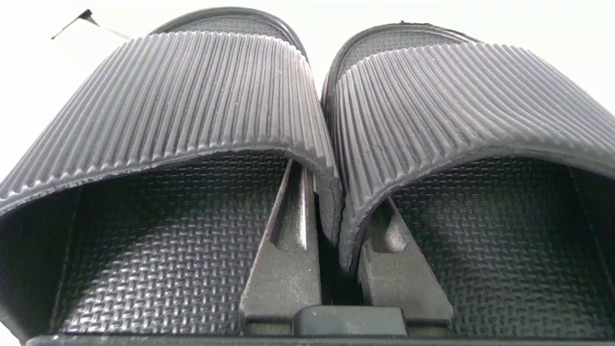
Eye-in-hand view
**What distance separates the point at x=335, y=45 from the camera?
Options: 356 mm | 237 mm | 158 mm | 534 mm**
356 mm

